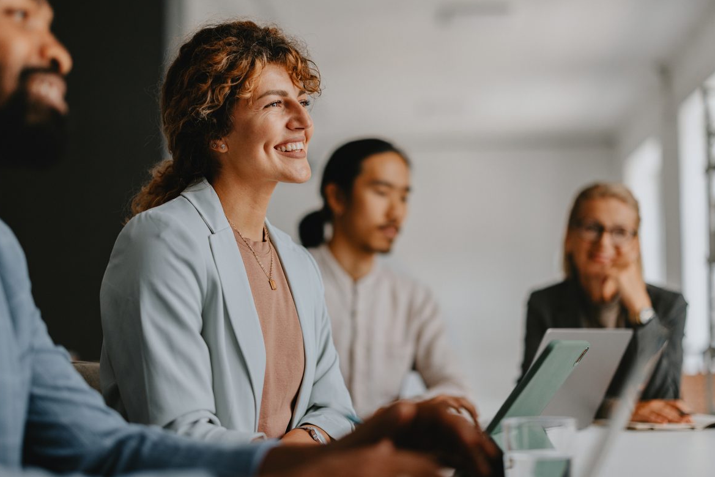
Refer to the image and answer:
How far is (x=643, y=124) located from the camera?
8928 mm

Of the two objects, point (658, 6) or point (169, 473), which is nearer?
point (169, 473)

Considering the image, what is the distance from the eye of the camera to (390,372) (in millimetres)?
2809

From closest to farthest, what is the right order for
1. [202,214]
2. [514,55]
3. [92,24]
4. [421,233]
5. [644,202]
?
[202,214], [92,24], [514,55], [644,202], [421,233]

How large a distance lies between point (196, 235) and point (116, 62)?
2.84m

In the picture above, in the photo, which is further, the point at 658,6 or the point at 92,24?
the point at 658,6

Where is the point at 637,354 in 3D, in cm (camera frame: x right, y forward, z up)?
(69, 201, -29)

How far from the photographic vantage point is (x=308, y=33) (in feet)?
21.4

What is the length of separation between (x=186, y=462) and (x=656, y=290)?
6.32 ft

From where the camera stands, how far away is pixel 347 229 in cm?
295

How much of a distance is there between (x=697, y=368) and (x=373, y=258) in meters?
5.00

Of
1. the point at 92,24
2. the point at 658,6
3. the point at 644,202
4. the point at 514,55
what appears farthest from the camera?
the point at 644,202

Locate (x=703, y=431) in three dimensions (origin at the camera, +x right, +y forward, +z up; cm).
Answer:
(80, 189, -45)

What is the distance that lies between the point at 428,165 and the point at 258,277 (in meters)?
10.0

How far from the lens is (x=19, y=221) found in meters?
3.87

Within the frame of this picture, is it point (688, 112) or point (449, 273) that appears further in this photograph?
point (449, 273)

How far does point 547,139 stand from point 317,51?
4.98 meters

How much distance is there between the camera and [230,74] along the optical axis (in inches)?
60.4

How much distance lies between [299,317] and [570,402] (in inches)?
21.5

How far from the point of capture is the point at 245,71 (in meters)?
1.56

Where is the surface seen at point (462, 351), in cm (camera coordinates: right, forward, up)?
(148, 1141, -159)

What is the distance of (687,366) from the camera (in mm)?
7790

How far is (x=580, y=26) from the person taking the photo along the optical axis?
6.58m
